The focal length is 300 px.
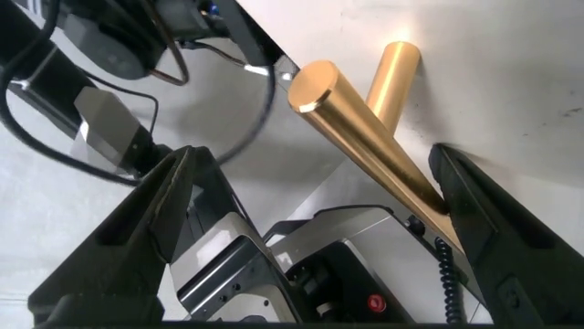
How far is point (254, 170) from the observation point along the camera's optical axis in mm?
795

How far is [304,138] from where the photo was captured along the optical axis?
77.2 centimetres

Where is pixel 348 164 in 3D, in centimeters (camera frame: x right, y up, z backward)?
(17.0, -0.7, -89.3)

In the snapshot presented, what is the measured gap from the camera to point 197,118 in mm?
650

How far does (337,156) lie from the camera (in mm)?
856

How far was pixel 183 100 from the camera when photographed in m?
0.62

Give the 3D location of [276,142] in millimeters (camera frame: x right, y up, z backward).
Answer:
(-36, 51, -752)

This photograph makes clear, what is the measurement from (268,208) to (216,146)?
283mm

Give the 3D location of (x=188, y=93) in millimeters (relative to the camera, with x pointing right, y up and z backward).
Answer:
(-212, 142, -617)

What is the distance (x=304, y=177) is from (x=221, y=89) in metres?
0.37

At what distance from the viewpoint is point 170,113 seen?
64.9 cm

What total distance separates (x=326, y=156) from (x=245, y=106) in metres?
0.29

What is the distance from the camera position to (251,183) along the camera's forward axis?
82.1 cm

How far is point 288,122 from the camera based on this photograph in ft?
2.37

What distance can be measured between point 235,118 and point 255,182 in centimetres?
21.7

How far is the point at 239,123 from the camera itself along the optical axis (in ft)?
2.25
